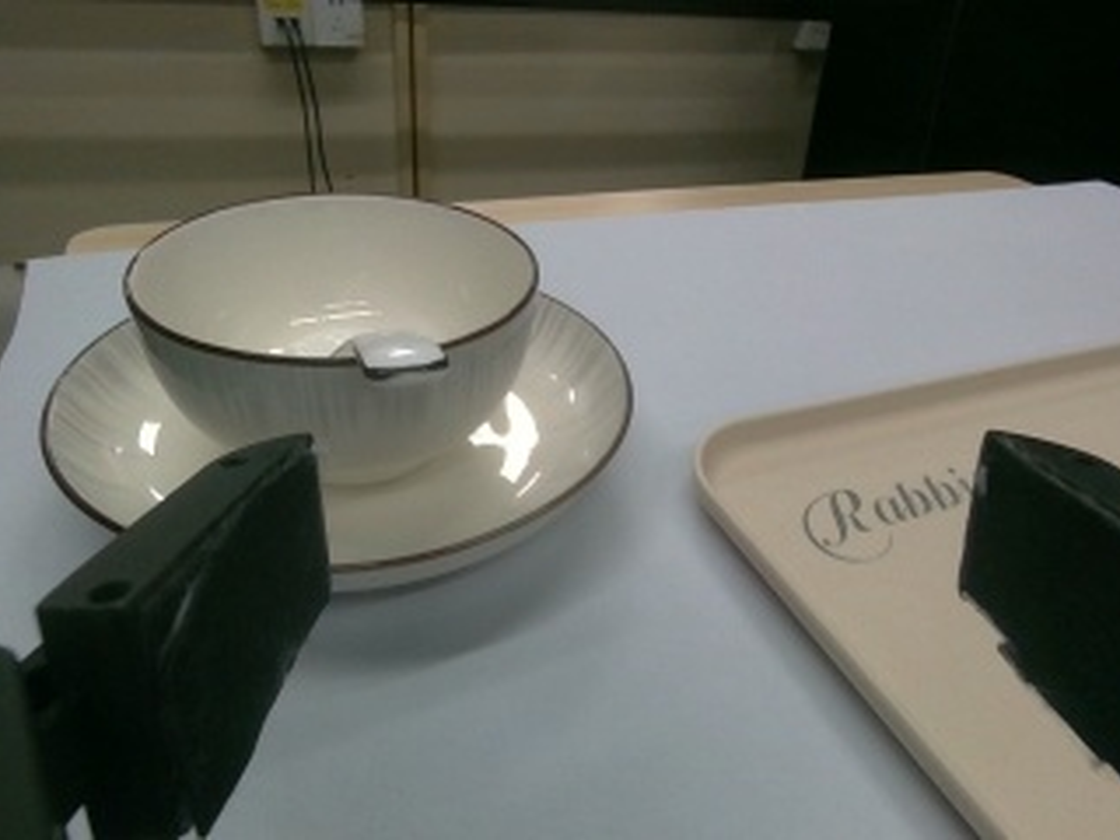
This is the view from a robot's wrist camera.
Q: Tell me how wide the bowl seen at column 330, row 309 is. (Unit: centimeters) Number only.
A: 9.7
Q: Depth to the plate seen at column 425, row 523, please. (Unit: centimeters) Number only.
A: 23.1
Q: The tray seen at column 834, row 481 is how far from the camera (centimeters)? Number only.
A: 27.1
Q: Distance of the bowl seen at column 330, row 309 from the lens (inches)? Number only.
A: 10.4
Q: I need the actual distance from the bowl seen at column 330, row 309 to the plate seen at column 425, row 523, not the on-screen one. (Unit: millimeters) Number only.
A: 87
